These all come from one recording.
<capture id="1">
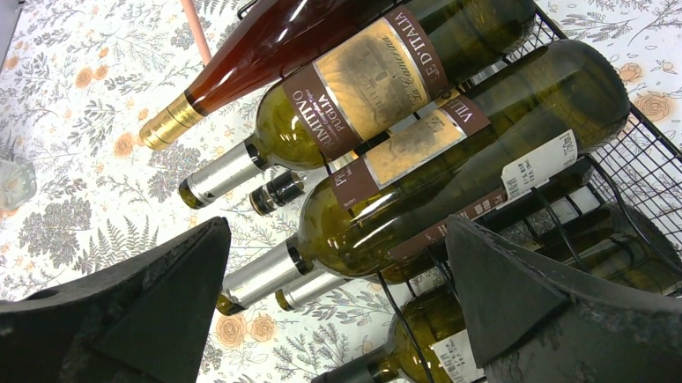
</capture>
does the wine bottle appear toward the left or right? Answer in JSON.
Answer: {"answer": "right"}
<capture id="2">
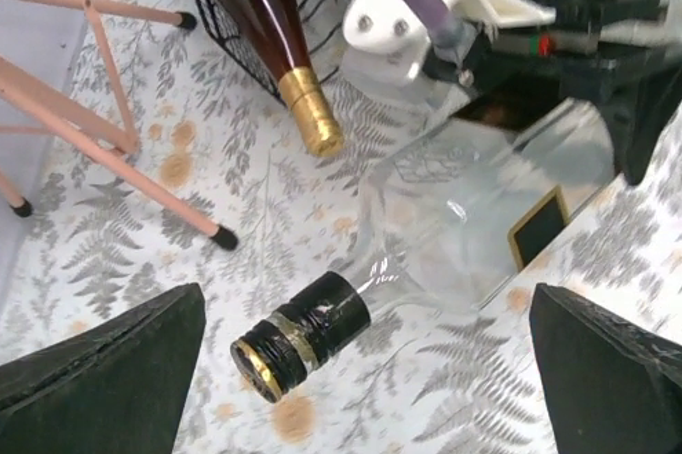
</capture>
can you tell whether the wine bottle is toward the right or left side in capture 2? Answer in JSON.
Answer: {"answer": "right"}
